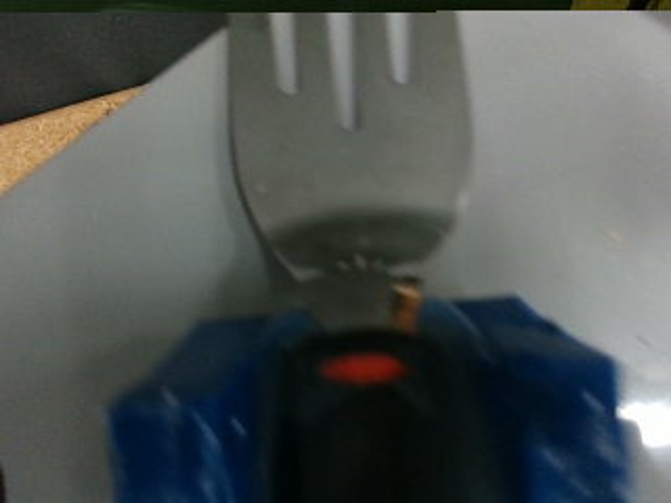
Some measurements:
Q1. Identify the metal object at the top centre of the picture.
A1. It is a fork, with its tines pointing towards the top of the picture.

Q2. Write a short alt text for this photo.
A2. A blurry close-up of a metal fork between two blue gripper fingers, over a pale grey surface.

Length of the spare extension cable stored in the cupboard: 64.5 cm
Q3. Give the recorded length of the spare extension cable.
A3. 64.5 cm

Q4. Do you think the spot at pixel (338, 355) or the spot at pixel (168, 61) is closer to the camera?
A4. spot at pixel (338, 355)

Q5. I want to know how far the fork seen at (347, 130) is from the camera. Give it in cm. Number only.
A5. 11.4

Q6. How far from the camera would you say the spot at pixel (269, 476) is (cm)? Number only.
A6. 7.1

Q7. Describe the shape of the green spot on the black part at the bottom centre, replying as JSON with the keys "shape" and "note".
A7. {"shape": "oval", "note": "The spot is red, not green."}

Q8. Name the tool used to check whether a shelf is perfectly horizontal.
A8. A spirit level

